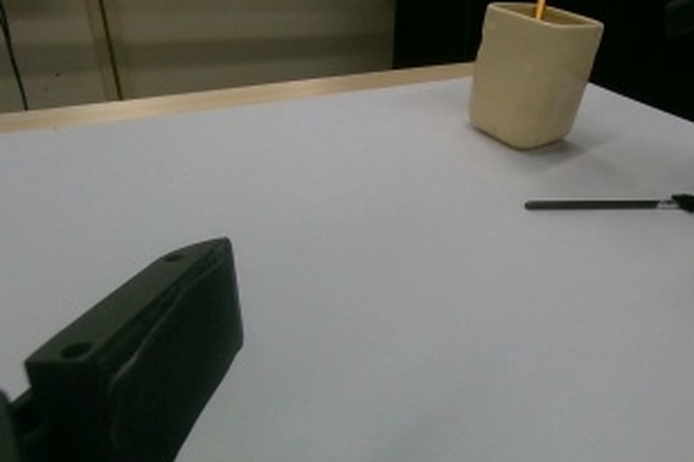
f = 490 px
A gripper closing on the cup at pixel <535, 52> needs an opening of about 3.8 in.
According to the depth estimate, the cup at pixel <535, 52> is 15.4 in from the camera.
